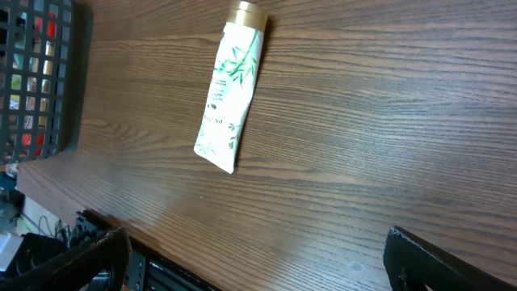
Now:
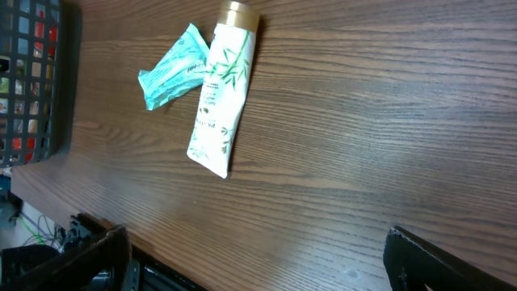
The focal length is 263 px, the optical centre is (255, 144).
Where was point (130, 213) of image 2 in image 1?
[136, 209]
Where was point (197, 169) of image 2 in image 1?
[204, 165]
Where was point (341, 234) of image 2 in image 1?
[345, 227]
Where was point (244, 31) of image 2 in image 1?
[252, 30]
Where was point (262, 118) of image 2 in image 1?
[268, 115]
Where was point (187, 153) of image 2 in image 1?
[194, 150]
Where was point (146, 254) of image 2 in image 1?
[151, 249]
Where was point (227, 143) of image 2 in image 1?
[234, 139]
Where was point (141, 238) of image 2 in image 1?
[147, 233]
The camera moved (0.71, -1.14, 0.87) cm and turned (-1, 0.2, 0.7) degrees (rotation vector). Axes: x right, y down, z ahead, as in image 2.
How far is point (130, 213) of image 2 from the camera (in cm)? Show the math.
Same point in image 1: (136, 209)
Lens distortion: small
Corrected for the turn = (136, 209) rotated by (1, -0.2, -0.7) degrees = (136, 206)
Parallax in y = 206 − 213 = -7 px, too small to triangulate
Depth by eye ≈ 47.6 cm
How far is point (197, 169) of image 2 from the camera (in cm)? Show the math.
Same point in image 1: (204, 165)
Lens distortion: small
Corrected for the turn = (204, 165) rotated by (1, -0.2, -0.7) degrees = (203, 161)
Parallax in y = 161 − 169 = -8 px, too small to triangulate
Depth by eye ≈ 38.9 cm
